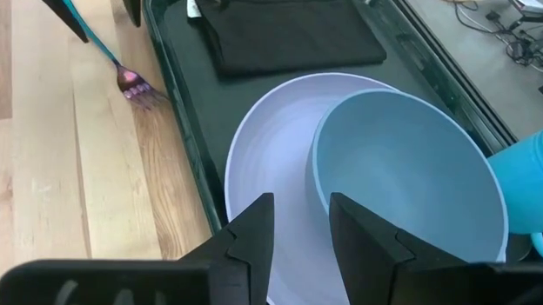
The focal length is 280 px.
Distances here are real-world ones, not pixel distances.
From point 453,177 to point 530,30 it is 344.9cm.
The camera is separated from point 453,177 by 23.7cm.
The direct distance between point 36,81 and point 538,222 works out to 47.4cm.
